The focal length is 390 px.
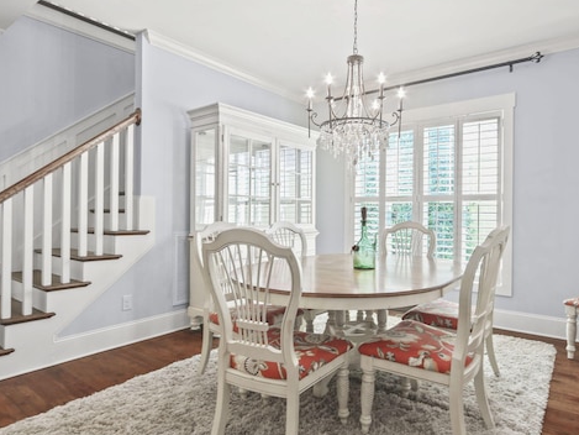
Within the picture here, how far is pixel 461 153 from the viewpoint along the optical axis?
377 cm

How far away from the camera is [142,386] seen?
2383 millimetres

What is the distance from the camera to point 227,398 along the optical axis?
1.73 meters

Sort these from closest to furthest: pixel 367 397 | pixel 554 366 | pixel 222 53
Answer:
pixel 367 397 → pixel 554 366 → pixel 222 53

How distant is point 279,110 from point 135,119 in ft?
6.31

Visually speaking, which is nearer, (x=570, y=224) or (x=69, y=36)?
(x=570, y=224)

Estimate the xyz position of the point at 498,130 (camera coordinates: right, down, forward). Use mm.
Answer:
(1991, -831, 3562)

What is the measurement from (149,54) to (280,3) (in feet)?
4.29

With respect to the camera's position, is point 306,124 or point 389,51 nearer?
point 389,51

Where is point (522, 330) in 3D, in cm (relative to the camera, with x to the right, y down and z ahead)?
(213, 103, 342)

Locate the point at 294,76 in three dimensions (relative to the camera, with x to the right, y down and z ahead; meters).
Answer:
(0.06, -1.57, 4.26)

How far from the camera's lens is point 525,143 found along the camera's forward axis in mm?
3409

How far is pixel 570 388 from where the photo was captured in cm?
227

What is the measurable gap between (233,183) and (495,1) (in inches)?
97.9

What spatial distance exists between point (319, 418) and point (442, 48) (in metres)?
3.20

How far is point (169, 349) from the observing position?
3079 mm

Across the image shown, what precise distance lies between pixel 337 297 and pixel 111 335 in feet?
7.30

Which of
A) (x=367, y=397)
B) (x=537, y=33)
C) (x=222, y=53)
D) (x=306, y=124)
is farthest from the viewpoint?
(x=306, y=124)

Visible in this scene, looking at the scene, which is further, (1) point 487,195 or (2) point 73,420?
(1) point 487,195

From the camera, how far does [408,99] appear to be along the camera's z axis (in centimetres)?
412

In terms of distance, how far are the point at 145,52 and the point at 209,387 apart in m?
2.72

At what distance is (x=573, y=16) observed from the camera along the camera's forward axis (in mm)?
2789

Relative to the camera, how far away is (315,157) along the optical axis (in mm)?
4812
